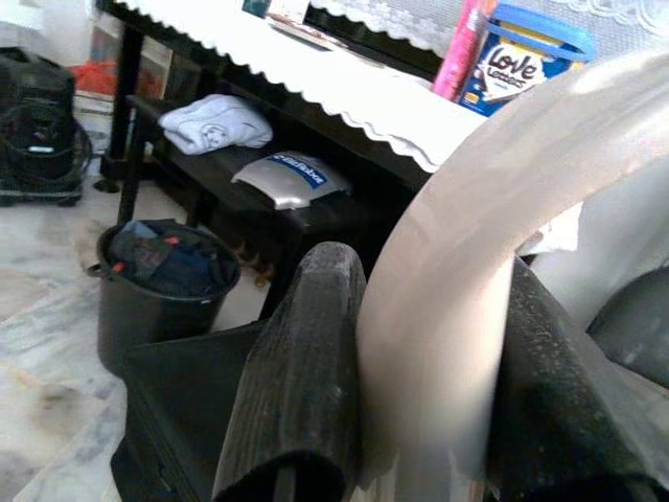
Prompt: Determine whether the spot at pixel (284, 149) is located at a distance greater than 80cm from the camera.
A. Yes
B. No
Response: A.

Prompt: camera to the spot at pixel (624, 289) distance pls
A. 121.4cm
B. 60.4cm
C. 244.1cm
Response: B.

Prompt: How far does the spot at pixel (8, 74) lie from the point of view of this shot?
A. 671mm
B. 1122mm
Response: B.

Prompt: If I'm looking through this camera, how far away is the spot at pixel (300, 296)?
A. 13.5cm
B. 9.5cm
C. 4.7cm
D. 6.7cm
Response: D.

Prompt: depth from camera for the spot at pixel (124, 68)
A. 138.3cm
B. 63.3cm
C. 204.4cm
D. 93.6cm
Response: A.

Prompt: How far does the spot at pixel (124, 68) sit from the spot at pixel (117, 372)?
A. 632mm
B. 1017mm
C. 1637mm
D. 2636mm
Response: B.

